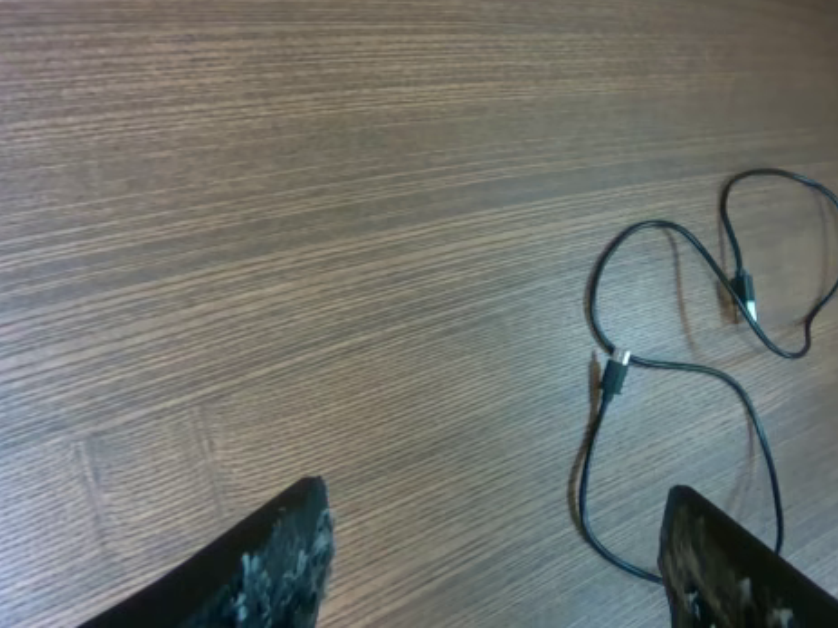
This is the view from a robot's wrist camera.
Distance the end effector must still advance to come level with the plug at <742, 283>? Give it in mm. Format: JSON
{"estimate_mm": 252}
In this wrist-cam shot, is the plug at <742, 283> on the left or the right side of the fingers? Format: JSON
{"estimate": "right"}
